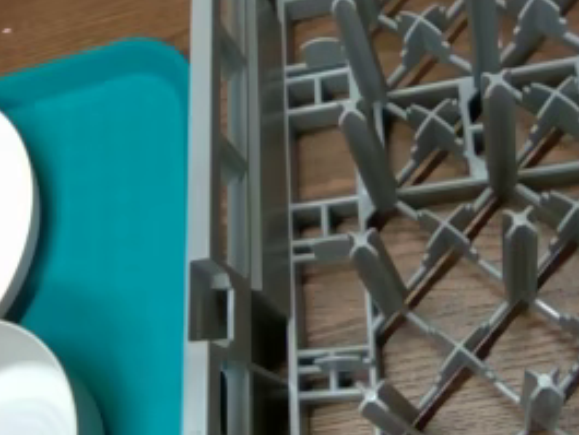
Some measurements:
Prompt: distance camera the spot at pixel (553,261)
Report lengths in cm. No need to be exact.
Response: 31

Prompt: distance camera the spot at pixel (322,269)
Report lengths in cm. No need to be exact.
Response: 34

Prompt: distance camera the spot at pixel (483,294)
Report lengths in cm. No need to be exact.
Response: 31

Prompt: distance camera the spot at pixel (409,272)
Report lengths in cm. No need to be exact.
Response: 33

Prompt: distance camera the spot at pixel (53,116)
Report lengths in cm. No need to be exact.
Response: 43

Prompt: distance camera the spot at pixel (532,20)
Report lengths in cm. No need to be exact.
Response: 34

